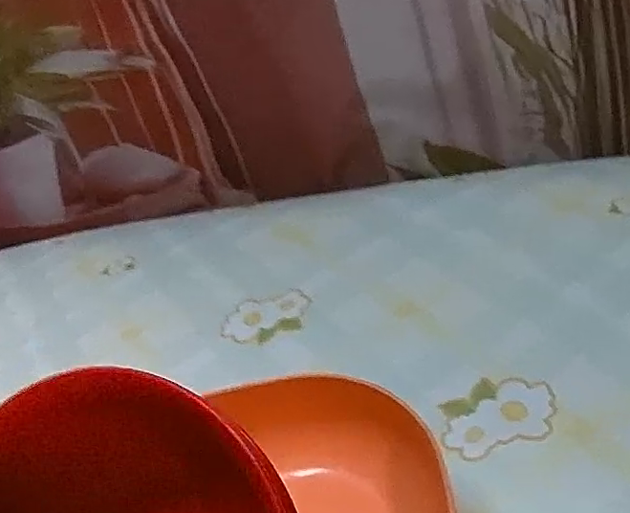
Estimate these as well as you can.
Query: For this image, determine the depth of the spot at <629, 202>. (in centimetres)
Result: 33.8 centimetres from the camera.
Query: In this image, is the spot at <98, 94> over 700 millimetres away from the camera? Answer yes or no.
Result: no
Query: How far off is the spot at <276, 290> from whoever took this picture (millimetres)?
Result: 365 millimetres or so.
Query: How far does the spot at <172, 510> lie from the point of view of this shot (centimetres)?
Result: It's about 16.3 centimetres away.
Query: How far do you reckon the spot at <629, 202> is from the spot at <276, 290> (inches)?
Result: It's about 7.3 inches.
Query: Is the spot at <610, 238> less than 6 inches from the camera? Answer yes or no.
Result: no
